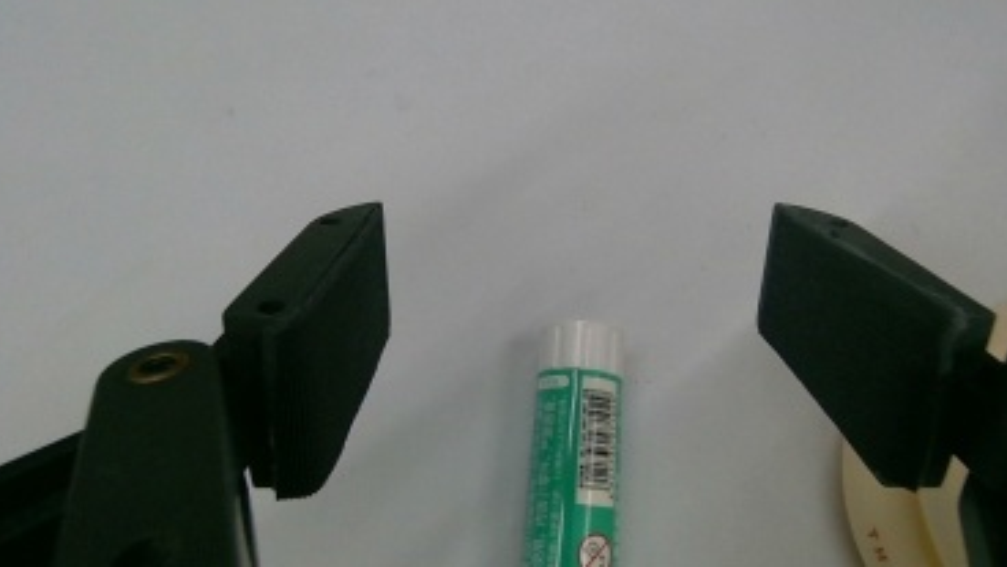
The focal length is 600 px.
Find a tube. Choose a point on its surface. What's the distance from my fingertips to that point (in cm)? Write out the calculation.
Where the fingertips would meet: at (589, 249), depth ≈ 11.2 cm
Tube: at (578, 445), depth ≈ 15.8 cm
Ahead = object depth - fingertip depth = 15.8 - 11.2 = 4.6 cm
Right of the fingertips ≈ 0.1 cm
Down from the fingertips ≈ 5.3 cm
Distance = √(ahead² + right² + down²) = √(4.6² + 0.1² + 5.3²) = 7.0 cm
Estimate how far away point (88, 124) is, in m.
0.217
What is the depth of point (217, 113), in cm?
22.3
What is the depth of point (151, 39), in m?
0.235
